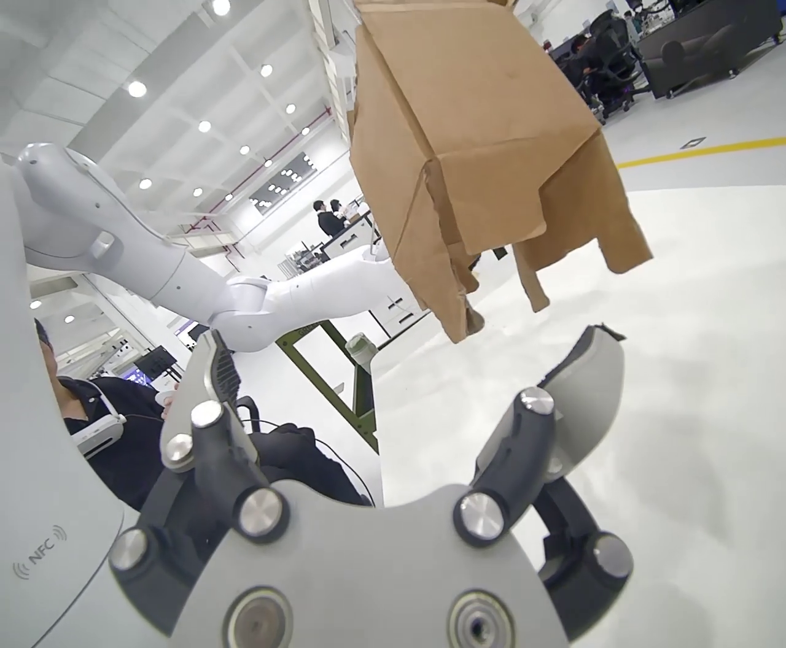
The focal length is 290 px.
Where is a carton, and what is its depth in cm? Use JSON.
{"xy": [467, 134], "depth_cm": 10.2}
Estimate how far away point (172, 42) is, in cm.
320.0
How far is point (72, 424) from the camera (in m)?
0.71
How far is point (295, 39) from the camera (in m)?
4.32
